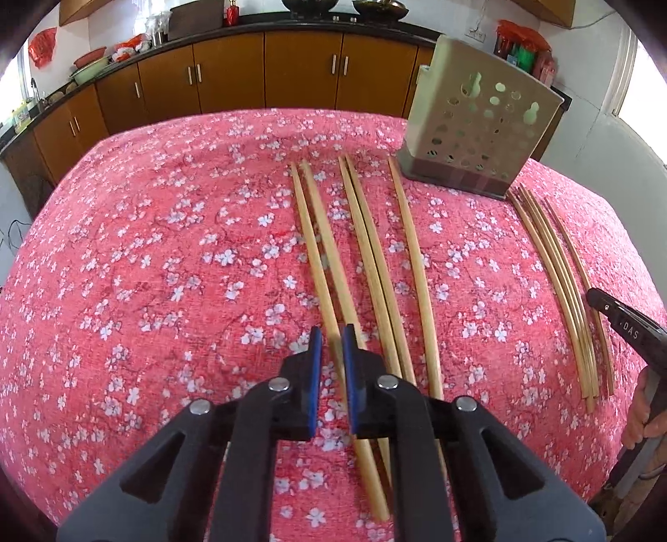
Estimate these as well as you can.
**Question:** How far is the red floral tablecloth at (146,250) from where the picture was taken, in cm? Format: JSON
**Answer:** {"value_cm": 15.1}

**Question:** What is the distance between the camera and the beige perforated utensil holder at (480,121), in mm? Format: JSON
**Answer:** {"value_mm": 163}

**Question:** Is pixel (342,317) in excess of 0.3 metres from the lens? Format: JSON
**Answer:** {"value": false}

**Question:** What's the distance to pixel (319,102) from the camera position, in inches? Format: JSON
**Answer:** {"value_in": 44.9}

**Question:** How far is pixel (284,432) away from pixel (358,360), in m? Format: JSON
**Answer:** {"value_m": 0.041}

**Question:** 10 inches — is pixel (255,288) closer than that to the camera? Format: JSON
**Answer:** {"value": true}

